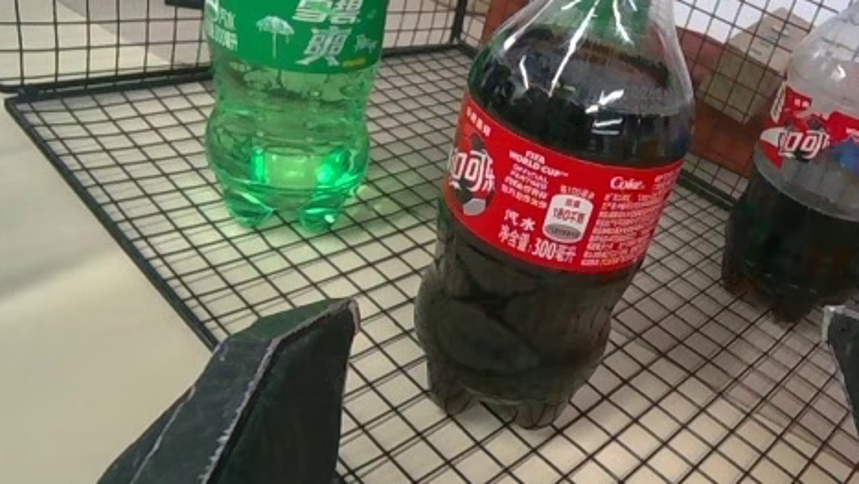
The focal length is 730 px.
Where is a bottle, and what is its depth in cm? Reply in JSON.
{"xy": [574, 120], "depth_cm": 17.8}
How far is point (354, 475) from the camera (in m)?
0.204
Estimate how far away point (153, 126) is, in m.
0.325
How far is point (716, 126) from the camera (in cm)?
40.8
